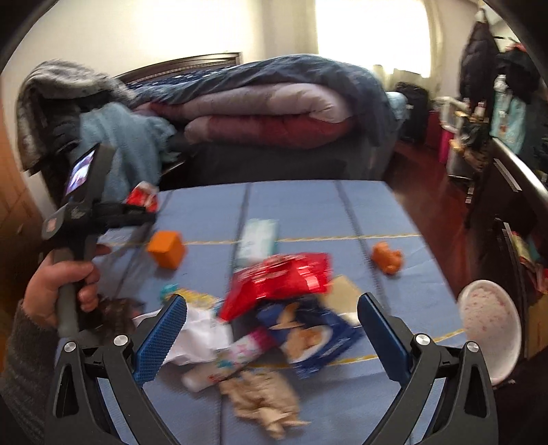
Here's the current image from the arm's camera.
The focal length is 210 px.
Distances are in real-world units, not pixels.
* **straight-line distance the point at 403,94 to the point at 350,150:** 227 centimeters
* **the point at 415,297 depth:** 19 centimeters
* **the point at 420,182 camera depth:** 131 centimeters
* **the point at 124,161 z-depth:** 48 centimeters
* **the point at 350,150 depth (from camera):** 44 centimeters
